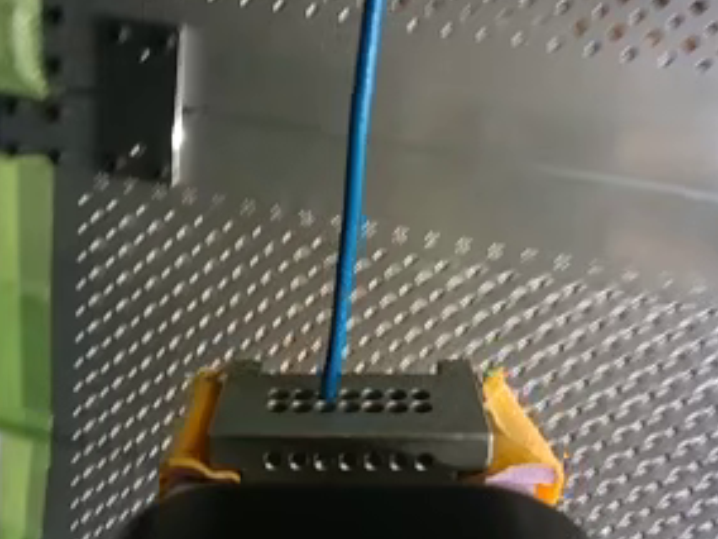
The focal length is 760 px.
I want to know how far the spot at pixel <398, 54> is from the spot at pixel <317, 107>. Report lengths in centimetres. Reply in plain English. The 3D distance between the spot at pixel <398, 54> and the spot at pixel <317, 107> comes to 5.7 cm.
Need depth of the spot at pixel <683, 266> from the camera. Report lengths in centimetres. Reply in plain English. Measured from the camera, the spot at pixel <683, 266> is 46.1 cm away.
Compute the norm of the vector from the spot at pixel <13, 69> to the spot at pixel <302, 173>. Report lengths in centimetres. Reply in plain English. In the real scene, the spot at pixel <13, 69> and the spot at pixel <302, 173> are separated by 19.8 cm, point to point.
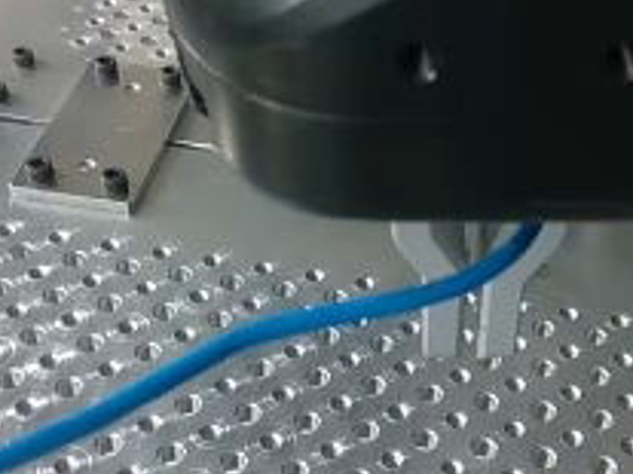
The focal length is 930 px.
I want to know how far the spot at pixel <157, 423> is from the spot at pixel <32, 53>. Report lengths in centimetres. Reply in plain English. The 3D distance between the spot at pixel <157, 423> and the spot at pixel <32, 53> comes to 22.8 cm.
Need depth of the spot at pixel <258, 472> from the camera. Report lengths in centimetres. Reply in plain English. Measured from the camera, the spot at pixel <258, 472> is 29.3 cm away.
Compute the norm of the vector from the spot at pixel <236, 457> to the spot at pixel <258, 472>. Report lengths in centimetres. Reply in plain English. In the real scene, the spot at pixel <236, 457> and the spot at pixel <258, 472> are separated by 0.9 cm, point to point.
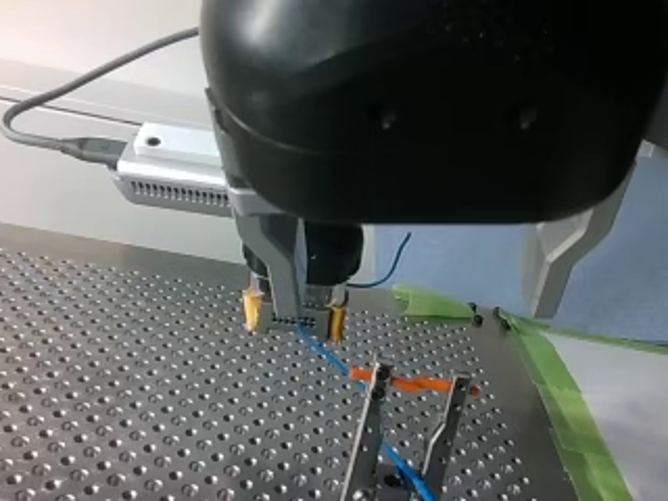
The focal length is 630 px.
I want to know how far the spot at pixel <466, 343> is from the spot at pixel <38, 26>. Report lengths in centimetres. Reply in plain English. The 3D distance between the spot at pixel <466, 343> and the spot at pixel <38, 26> comes to 103.2 cm.
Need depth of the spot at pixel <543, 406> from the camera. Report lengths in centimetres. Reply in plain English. Measured from the camera, the spot at pixel <543, 406> is 51.2 cm away.
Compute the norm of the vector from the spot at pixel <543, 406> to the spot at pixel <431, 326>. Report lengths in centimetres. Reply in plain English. In the real scene, the spot at pixel <543, 406> and the spot at pixel <431, 326> are separated by 14.0 cm, point to point.
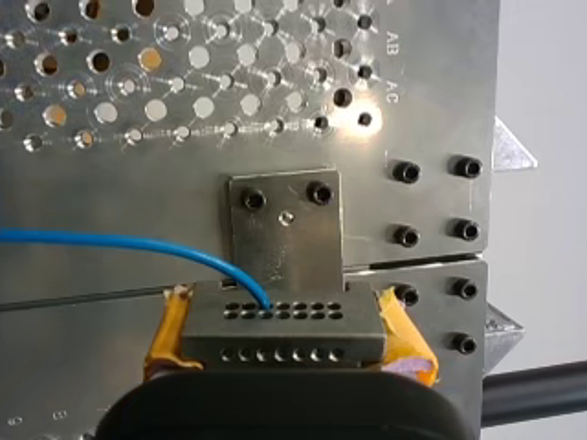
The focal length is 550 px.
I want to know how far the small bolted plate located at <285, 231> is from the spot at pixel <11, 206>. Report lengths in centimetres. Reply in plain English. The 3D distance between the small bolted plate located at <285, 231> and the spot at pixel <11, 206> comes to 11.6 cm.
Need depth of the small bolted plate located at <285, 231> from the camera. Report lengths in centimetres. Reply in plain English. Measured from the camera, the small bolted plate located at <285, 231> is 24.8 cm away.
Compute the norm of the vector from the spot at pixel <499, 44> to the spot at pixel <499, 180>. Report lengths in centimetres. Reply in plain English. In the real scene, the spot at pixel <499, 44> and the spot at pixel <499, 180> are separated by 6.8 cm, point to point.
